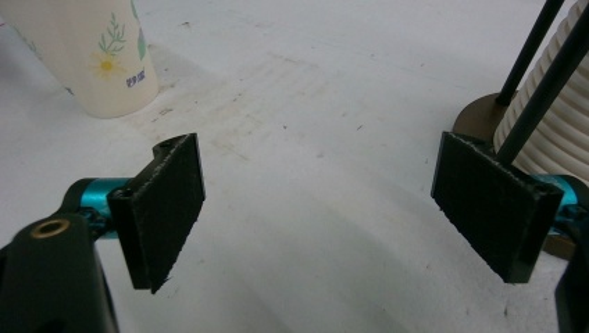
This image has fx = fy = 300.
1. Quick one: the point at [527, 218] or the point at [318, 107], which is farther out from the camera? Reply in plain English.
In this photo, of the point at [318, 107] and the point at [527, 218], the more distant one is the point at [318, 107].
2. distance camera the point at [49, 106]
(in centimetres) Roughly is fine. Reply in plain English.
The camera is separated from the point at [49, 106] by 21 centimetres.
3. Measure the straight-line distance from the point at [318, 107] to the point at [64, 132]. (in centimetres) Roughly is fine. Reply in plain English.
distance from the point at [318, 107] to the point at [64, 132] is roughly 16 centimetres
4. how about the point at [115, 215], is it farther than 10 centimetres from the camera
No.
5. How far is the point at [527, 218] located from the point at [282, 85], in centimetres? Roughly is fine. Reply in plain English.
The straight-line distance between the point at [527, 218] and the point at [282, 85] is 17 centimetres.
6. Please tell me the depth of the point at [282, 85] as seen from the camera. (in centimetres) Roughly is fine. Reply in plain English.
The point at [282, 85] has a depth from the camera of 22 centimetres.
